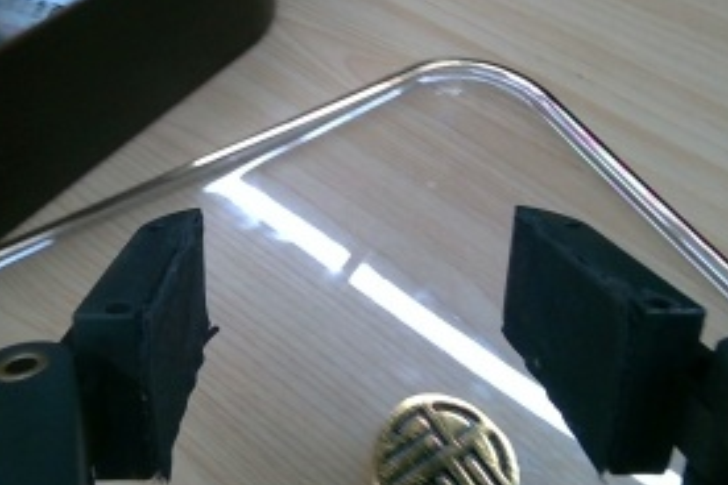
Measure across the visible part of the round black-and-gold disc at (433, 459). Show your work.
Physical span ≈ 3.9 cm
Edge pixels: (375, 459), (515, 459)
Span in the image = 515 - 375 = 140 px
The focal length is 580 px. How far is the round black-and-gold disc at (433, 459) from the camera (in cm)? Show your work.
Depth = focal length · physical span / span in the image = 580 · 3.9 / 140 = 16.2 cm
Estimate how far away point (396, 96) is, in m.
0.233
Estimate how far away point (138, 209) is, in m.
0.201
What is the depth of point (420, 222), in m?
0.201
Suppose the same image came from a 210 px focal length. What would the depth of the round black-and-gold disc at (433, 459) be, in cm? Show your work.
Depth = focal length · physical span / span in the image = 210 · 3.9 / 140 = 5.8 cm
